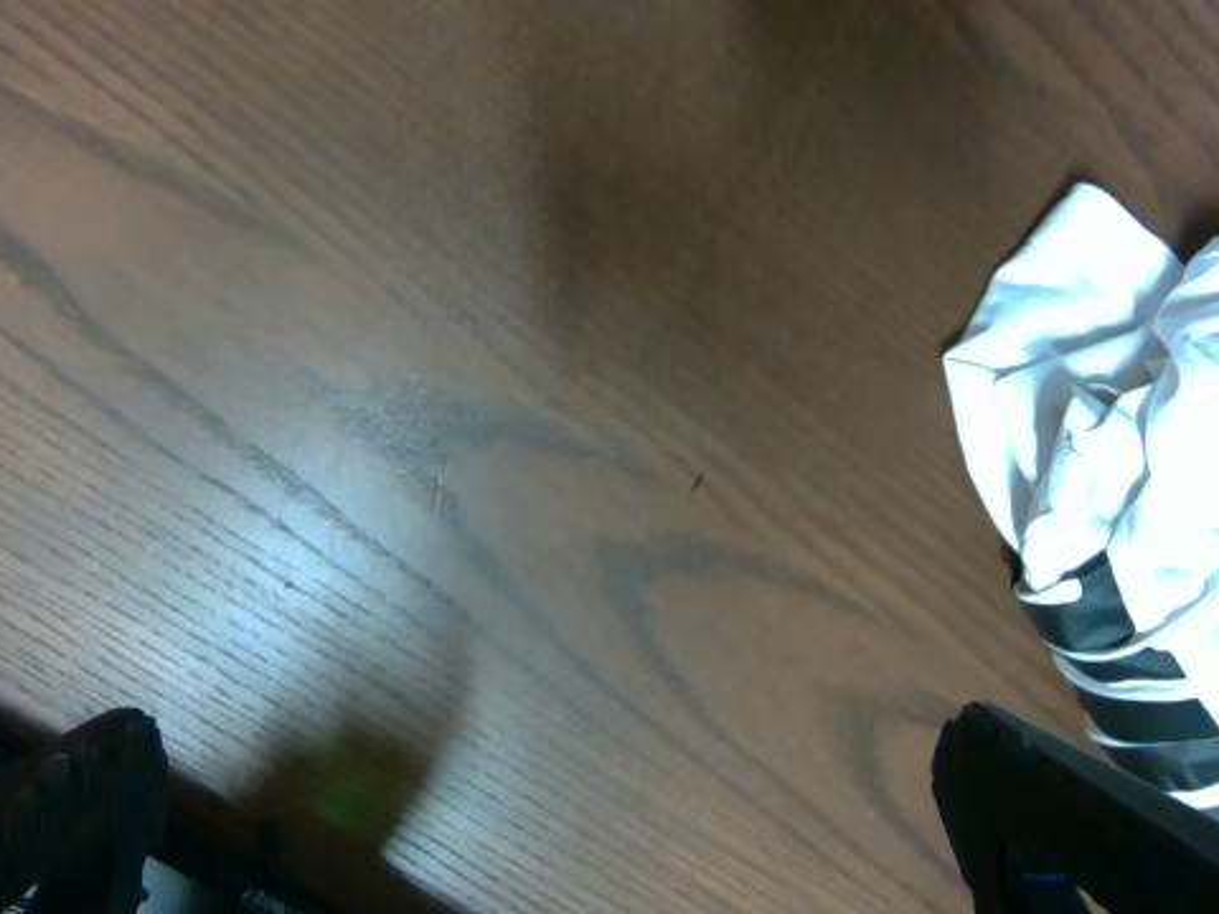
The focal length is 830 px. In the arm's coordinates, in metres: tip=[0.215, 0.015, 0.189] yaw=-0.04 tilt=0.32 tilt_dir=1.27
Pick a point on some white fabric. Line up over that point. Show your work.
White fabric: pixel (1154, 377)
Where the gripper would land: (502, 470)
Gap right in the picture ≈ 0.238 m
Gap up in the picture ≈ 0.037 m
Picture right, in the arm's axes = (cos(yaw), sin(yaw)) = (cos(-0.04), sin(-0.04)) = (0.999, -0.040)
Picture up, in the arm's axes = (-sin(yaw), cos(yaw)) = (0.040, 0.999)
Move = gap right · picture right + gap up · picture up = 0.238 · (0.999, -0.040) + 0.037 · (0.040, 0.999) = (0.239, 0.027) m
Goal = tip + move = (0.215, 0.015) + (0.239, 0.027) = (0.454, 0.042) m
Distance to move = √(0.239² + 0.027²) = 0.241 m
Lined up before moving (within 0.02 m)? 0.241 ≥ 0.02, so no
